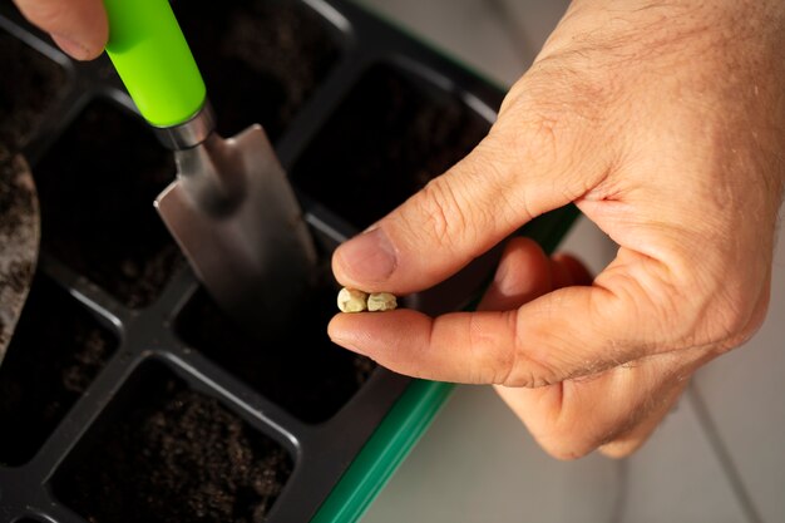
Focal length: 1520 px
Tell me how far into the scene the metal trowel blade at [241, 228] sits, measured from the camera. No need to be exact.
Answer: 50 cm
Would a 2 cm slot accommodate the metal trowel blade at [241, 228] widthwise? Write 1 for yes and 0 for no.
Answer: 0
